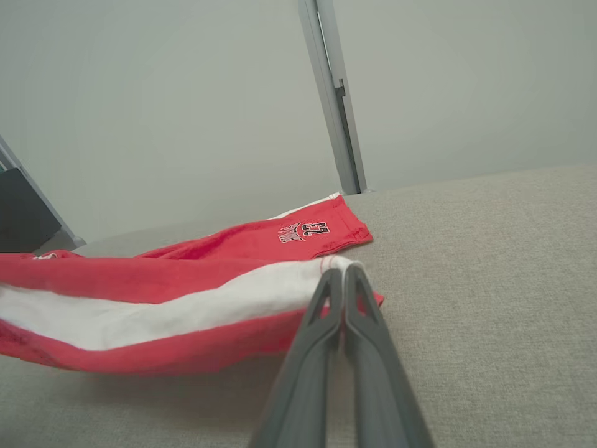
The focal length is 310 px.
does the spot at pixel column 371, row 50 exceed 2000 mm in distance from the camera
Return a boolean. -> False
Does the spot at pixel column 448, row 214 fall at a range of less than 400 mm from the camera? Return a boolean. -> True
i need the depth for the spot at pixel column 356, row 149
Measure in millimeters. A rough figure will do. Leave out the unit. -> 757
Estimate how far from the lens the spot at pixel column 392, row 15 is. Measure in millimeters. A rough figure will do. Leave out the unit. -> 605
If you measured from the camera, would the spot at pixel column 504, row 186 or the spot at pixel column 131, row 106 be closer? -> spot at pixel column 504, row 186
